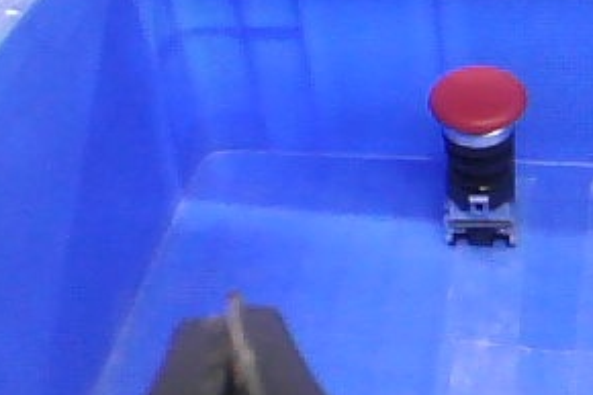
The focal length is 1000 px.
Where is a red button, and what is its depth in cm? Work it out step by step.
Pixel: (477, 101)
Edge pixels: (430, 100), (526, 100)
Size in the image = 526 - 430 = 96 px
Physical size ~ 3.8 cm
Depth = focal length * physical size / size in the image = 1000 * 3.8 / 96 = 39.6 cm
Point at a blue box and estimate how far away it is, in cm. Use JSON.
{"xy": [183, 121], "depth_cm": 51.5}
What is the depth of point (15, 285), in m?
0.371
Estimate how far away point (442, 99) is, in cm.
42.2
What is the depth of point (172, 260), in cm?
48.5
